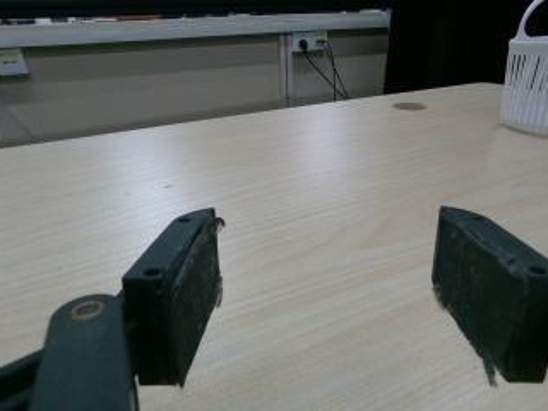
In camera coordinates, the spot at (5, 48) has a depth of 128.4 cm.
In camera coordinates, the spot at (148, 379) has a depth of 7.4 cm.
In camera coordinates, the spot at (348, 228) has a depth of 25.5 cm.
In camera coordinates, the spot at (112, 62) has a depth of 141.8 cm.
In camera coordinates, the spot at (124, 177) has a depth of 35.0 cm.
